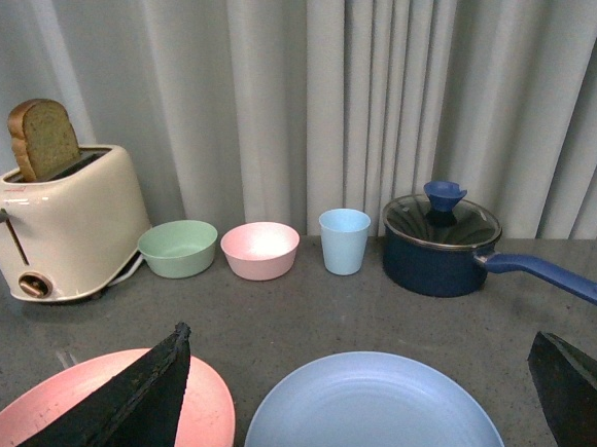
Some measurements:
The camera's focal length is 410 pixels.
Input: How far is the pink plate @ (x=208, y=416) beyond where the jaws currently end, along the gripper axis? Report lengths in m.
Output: 0.174 m
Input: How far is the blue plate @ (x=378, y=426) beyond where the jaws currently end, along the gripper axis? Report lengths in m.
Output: 0.175 m
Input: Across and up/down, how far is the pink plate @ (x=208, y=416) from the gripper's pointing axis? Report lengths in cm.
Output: 11.5 cm left, 25.2 cm down
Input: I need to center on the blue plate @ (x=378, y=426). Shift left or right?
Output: Right
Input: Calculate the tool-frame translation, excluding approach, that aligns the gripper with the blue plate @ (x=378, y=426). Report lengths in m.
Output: 0.043 m right, 0.267 m down
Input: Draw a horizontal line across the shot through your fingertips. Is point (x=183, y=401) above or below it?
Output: Below
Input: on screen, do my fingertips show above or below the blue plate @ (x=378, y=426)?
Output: Above
